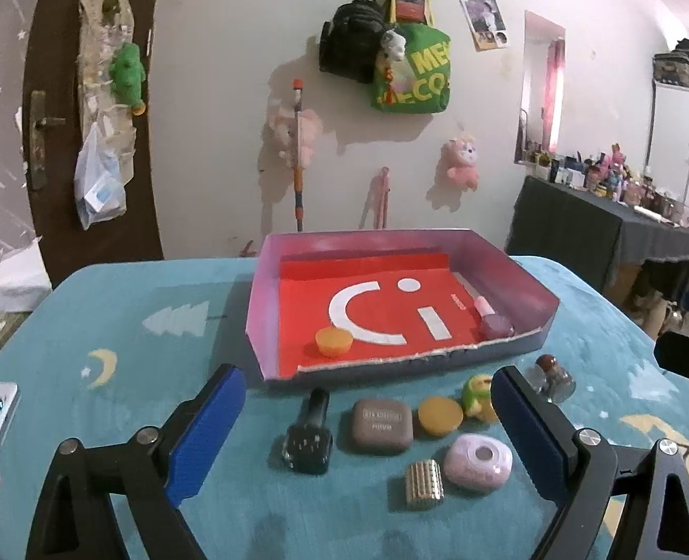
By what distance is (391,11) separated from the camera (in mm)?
891

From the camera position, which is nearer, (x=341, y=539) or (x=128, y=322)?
(x=341, y=539)

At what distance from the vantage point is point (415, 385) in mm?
281

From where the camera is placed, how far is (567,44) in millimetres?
1067

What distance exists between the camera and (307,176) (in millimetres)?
1320

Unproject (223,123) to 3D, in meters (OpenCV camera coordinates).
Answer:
(-0.517, -0.649, 1.162)

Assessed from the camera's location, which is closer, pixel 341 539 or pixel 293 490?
pixel 341 539

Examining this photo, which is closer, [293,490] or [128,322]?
[293,490]

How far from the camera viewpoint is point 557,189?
3.868 feet

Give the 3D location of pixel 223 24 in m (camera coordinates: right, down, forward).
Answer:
(-0.522, -1.047, 0.940)

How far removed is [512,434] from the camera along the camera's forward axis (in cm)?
8.5

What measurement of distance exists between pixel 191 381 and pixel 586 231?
54.72 inches

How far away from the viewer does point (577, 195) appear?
1110 millimetres

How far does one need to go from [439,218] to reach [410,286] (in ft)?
3.771

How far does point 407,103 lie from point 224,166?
79.5 cm

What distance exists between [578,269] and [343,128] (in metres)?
1.162

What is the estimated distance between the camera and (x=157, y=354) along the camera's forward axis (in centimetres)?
30.2

